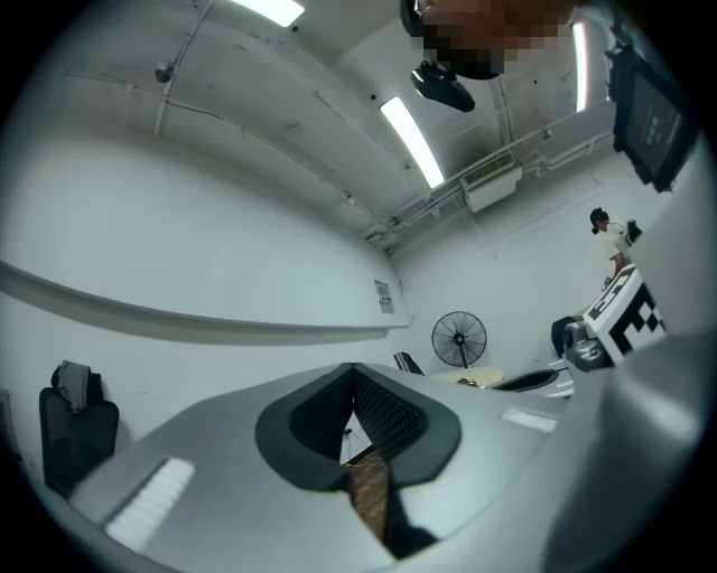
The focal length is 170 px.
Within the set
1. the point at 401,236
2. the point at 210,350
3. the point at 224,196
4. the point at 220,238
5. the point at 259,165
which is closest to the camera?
the point at 210,350

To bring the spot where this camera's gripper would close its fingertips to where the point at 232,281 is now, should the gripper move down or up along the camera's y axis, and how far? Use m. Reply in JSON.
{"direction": "up", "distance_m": 0.072}

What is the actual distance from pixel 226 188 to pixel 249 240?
634 millimetres

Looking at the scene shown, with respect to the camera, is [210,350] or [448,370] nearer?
[210,350]

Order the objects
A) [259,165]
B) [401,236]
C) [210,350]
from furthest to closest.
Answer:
[401,236], [259,165], [210,350]

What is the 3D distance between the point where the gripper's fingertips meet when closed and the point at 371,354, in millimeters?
2233

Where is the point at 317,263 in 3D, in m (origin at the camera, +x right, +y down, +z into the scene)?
(-0.444, -0.231, 1.859)

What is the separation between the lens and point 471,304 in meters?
2.48

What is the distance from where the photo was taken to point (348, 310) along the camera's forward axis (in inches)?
76.12

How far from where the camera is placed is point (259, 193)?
5.181 feet

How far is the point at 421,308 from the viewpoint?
2.99 meters

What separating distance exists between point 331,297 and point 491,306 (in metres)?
2.48

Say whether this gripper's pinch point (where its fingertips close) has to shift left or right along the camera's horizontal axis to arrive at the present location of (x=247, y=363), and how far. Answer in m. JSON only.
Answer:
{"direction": "left", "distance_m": 0.826}

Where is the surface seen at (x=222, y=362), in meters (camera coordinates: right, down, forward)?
(-0.937, 0.545, 0.928)

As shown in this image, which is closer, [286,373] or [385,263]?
[286,373]

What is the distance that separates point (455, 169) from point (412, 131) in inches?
50.08

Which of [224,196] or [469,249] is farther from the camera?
[469,249]

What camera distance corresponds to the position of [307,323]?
1436 mm

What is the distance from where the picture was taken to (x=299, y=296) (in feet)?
4.91

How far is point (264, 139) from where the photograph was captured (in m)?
1.21

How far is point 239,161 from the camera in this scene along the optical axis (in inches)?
54.86

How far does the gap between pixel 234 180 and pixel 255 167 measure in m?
0.33

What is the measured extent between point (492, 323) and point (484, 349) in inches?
16.66

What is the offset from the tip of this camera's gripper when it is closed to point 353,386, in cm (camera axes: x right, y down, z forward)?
(-1.0, 1.7, -0.5)

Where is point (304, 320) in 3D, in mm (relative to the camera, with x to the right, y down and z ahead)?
(-463, 321, 1422)

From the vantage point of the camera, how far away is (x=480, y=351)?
2.03 meters

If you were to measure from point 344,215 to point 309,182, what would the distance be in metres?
0.75
